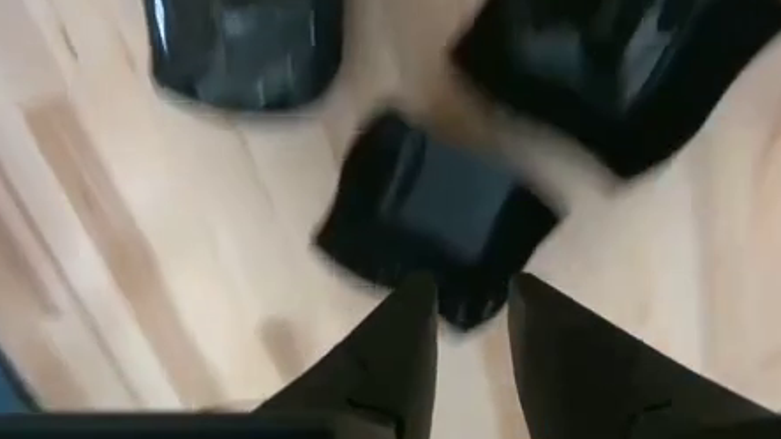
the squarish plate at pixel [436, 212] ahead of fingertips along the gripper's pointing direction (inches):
5.3
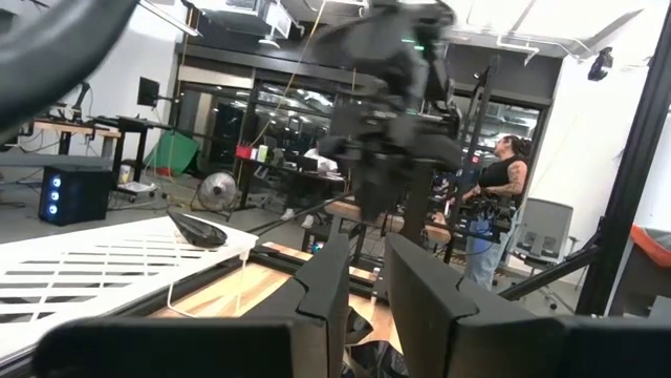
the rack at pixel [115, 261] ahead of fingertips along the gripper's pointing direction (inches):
8.1
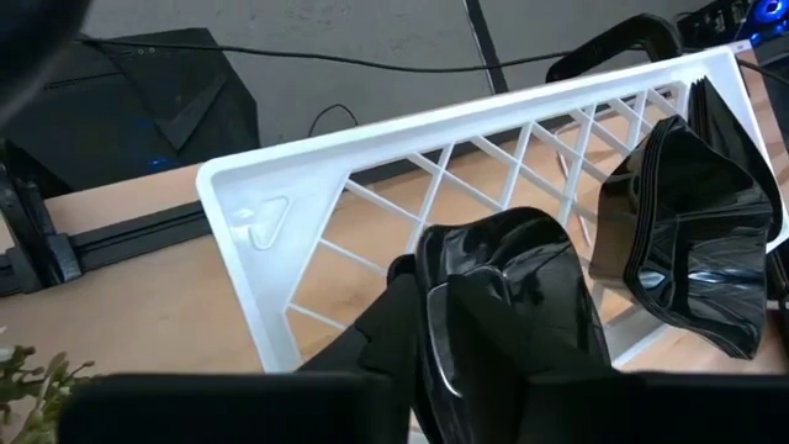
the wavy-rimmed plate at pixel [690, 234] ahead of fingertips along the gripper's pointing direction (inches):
4.0
